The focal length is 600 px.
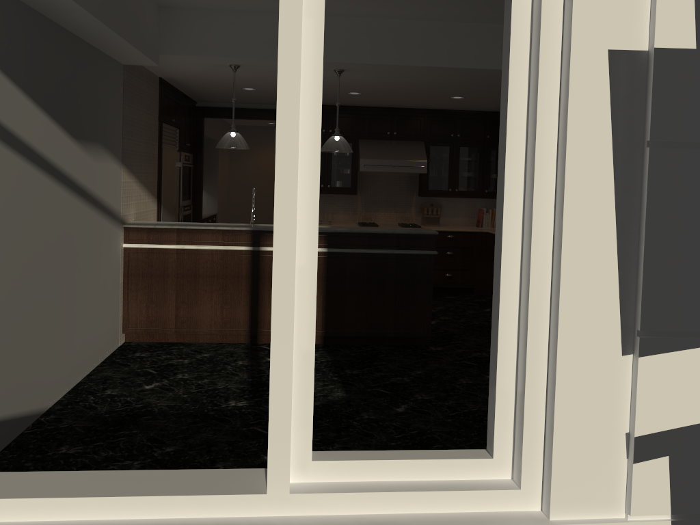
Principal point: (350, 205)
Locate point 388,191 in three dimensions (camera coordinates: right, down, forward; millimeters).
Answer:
(569, -212, 8885)

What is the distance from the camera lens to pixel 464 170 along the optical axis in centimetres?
866

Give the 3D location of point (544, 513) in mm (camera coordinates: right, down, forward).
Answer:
(566, 898, 1757)

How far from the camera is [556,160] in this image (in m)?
1.74

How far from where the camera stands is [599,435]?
173 cm

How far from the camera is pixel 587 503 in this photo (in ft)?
5.68

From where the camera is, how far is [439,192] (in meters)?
8.64

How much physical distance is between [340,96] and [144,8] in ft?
10.5

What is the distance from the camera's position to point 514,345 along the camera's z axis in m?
1.81

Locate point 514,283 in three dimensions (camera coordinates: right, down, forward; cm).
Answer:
(49, 23, 180)

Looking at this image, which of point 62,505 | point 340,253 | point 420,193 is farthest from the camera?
point 420,193

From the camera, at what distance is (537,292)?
5.72 feet

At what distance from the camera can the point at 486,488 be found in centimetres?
177

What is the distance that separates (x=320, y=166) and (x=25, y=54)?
17.2 ft

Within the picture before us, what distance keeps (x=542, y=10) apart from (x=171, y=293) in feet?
14.9

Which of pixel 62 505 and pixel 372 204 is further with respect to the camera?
pixel 372 204

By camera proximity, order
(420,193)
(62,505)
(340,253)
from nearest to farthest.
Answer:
1. (62,505)
2. (340,253)
3. (420,193)

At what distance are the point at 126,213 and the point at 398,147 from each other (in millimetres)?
4116

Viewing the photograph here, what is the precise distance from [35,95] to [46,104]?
154 millimetres

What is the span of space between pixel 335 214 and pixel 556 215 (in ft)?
23.5

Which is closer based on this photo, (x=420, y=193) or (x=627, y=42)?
(x=627, y=42)

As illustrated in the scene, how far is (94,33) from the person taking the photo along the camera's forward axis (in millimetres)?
4119
